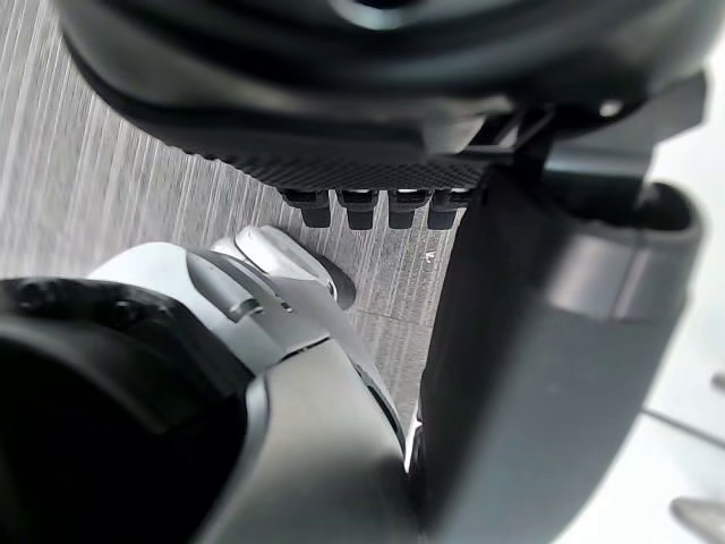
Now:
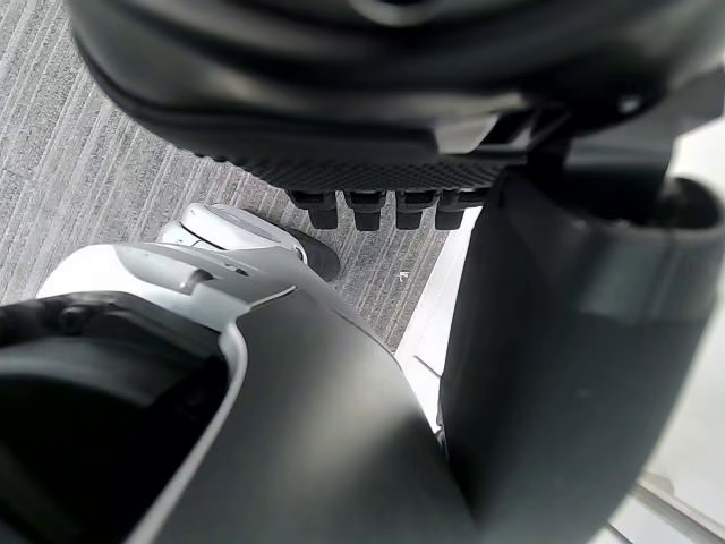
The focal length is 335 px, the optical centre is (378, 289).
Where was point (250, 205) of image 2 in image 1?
[271, 220]
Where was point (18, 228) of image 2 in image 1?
hidden
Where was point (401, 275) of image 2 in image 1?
[427, 257]
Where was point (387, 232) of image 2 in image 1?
hidden
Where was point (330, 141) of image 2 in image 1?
on the gripper
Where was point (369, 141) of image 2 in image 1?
on the gripper
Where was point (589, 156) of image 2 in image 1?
moved
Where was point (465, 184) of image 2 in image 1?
on the gripper
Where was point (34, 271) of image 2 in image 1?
hidden
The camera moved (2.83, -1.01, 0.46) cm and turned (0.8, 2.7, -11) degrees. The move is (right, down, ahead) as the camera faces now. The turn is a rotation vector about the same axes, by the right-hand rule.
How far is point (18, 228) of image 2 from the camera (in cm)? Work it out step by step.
In image 1: hidden, so can't triangulate
Estimated depth ≈ 51.8 cm
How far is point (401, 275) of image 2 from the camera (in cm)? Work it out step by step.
In image 1: (427, 257)
Lens distortion: small
With the camera's turn undone = (427, 257) rotated by (-0.8, -2.7, 11) degrees = (416, 270)
Shift in x = 416 - 401 = 15 px
Pixels from centre = 416 - 378 = 38 px
Depth = (focal length × move right - pixels from centre × move ahead) / shift = (335 × 2.83 - 38 × 0.46) / 15 = (948.05 - 17.48) / 15 = 930.57 / 15 = 62.0 cm
